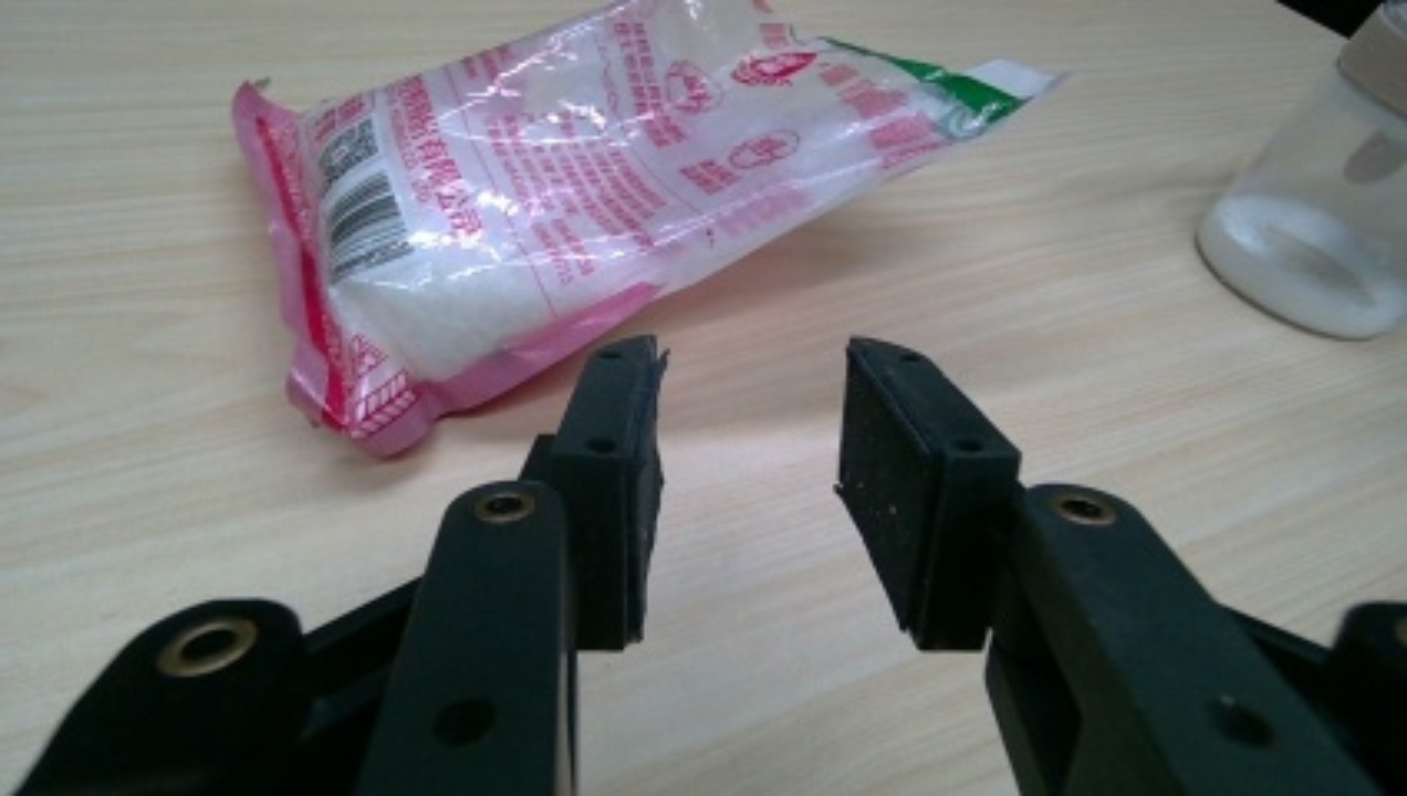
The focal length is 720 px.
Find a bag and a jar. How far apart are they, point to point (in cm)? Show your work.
Bag: at (615, 184), depth ≈ 19.7 cm
Jar: at (1319, 213), depth ≈ 25.6 cm
Difference in the image plane ≈ 24.5 cm
Depth difference = 25.6 - 19.7 = 5.9 cm
Straight-line distance = sqrt(difference in the image plane^2 + depth difference^2) = sqrt(24.5^2 + 5.9^2) = 25.2 cm
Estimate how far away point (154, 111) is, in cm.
25.5
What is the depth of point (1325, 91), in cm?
25.2
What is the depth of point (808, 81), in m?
0.225
